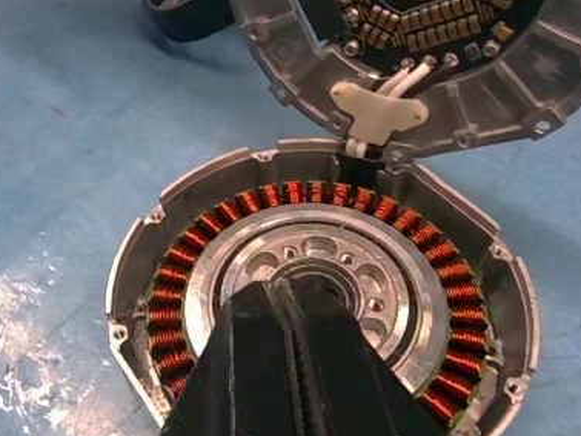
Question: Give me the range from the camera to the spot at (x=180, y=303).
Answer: 150 mm.

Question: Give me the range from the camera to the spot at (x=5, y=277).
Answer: 186 mm.

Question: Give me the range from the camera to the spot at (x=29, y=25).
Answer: 266 mm.

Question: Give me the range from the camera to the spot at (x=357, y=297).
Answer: 149 mm.

